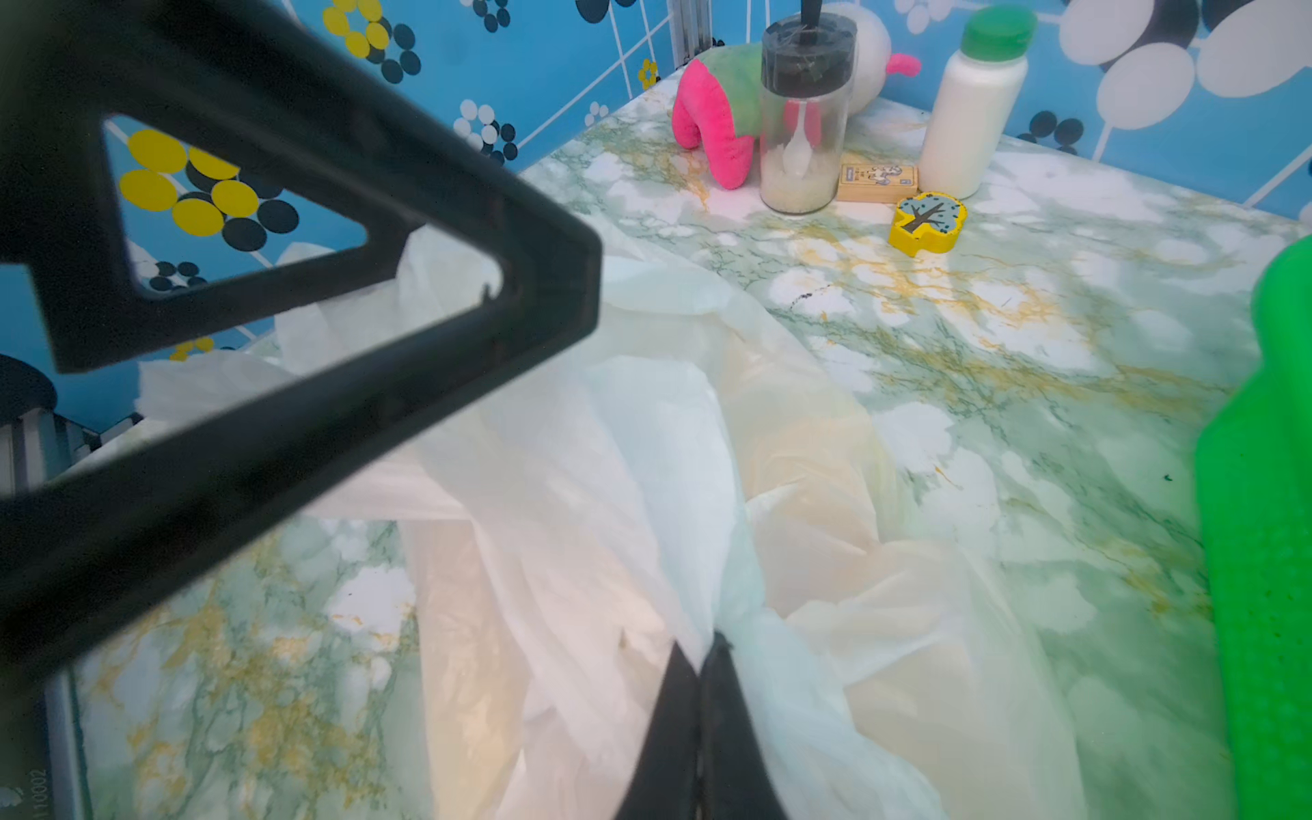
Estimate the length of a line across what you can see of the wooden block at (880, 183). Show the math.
True size ≈ 5.9 cm
Edges: (839, 183), (917, 183)
Size in pixels = 917 − 839 = 78 px
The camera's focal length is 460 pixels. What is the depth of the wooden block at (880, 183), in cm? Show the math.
Distance from the camera = focal length × true size / size in pixels = 460 × 5.9 / 78 = 34.8 cm
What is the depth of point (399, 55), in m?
0.414
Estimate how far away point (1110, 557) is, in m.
0.219
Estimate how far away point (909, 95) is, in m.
0.468
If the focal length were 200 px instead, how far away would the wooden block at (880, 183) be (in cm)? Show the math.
Distance from the camera = focal length × true size / size in pixels = 200 × 5.9 / 78 = 15.1 cm
